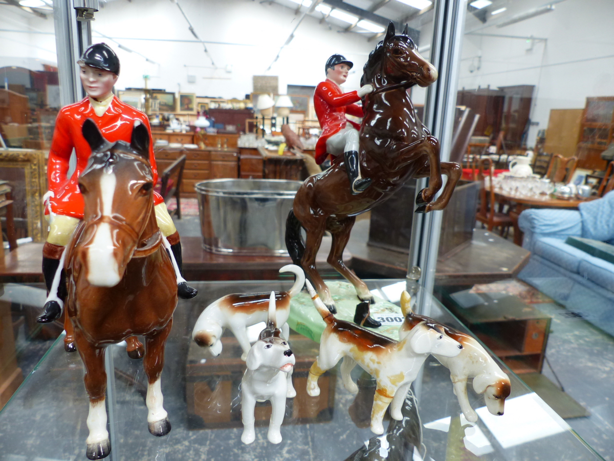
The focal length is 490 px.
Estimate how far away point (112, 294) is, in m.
0.235
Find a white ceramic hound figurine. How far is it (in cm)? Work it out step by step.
Location: (376, 359)
Opposite edges: (320, 350), (457, 354)
Span in the image = √((457 - 320)² + (354 - 350)²) = 137 px
Physical span ≈ 8.0 cm
Distance = focal length · physical span / span in the image = 490 · 8.0 / 137 = 28.6 cm
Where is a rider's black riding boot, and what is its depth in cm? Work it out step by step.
Location: (49, 275)
Opposite edges: (51, 321), (53, 245)
Span in the image = √((53 - 51)² + (321 - 245)²) = 76 px
Physical span ≈ 4.3 cm
Distance = focal length · physical span / span in the image = 490 · 4.3 / 76 = 27.7 cm
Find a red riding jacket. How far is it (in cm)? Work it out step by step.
Location: (75, 139)
Opposite edges: (45, 213), (122, 102)
Span in the image = √((122 - 45)² + (213 - 102)²) = 135 px
Physical span ≈ 7.6 cm
Distance = focal length · physical span / span in the image = 490 · 7.6 / 135 = 27.6 cm
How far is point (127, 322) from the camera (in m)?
0.244
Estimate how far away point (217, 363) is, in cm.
37.2
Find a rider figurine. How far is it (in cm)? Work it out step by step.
Location: (67, 188)
Opposite edges: (52, 320), (104, 43)
Span in the image = √((104 - 52)² + (320 - 43)²) = 282 px
Physical span ≈ 15.7 cm
Distance = focal length · physical span / span in the image = 490 · 15.7 / 282 = 27.3 cm
